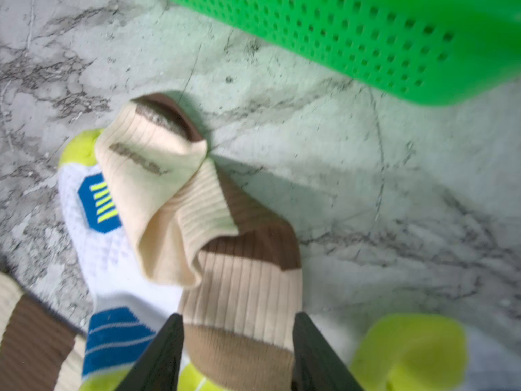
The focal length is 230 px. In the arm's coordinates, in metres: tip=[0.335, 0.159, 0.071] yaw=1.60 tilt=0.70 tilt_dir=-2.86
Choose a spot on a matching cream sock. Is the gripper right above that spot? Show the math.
Matching cream sock: pixel (168, 198)
Spot straight below the gripper: (253, 307)
Gap right in the image ≈ -0.052 m
Gap up in the image ≈ 0.060 m
Image right, in the arm's axes = (cos(yaw), sin(yaw)) = (cos(1.60), sin(1.60)) = (-0.029, 1.000)
Image up, in the arm's axes = (-sin(yaw), cos(yaw)) = (-1.000, -0.029)
Move = gap right × image right + gap up × image up = -0.052 × (-0.029, 1.000) + 0.060 × (-1.000, -0.029) = (-0.058, -0.054) m
Goal = tip + move = (0.335, 0.159) + (-0.058, -0.054) = (0.277, 0.105) m
Distance to move = √((-0.058)² + (-0.054)²) = 0.079 m
Lined up (within 0.02 m)? 0.079 ≥ 0.02, so no
